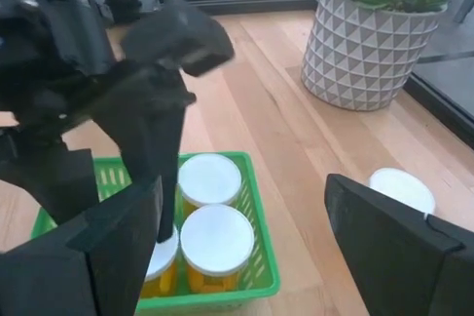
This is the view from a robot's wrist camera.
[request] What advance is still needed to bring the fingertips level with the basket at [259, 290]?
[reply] 4.4 cm
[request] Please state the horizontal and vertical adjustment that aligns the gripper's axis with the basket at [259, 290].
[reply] right: 1.4 cm / down: 8.9 cm
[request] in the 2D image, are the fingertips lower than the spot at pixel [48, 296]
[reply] no
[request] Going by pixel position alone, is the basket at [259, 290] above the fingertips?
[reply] no
